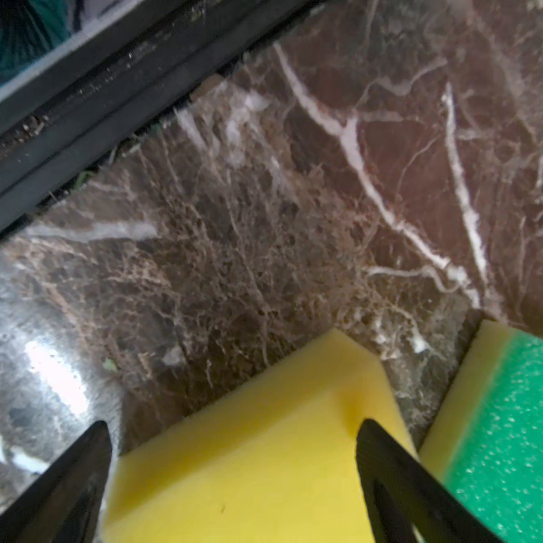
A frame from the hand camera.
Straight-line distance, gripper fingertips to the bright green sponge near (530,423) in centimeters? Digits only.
12.6
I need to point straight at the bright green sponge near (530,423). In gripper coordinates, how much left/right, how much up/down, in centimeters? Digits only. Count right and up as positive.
+12.2, -2.2
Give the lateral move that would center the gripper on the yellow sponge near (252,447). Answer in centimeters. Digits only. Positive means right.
+0.7
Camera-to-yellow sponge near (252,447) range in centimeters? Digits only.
9.3
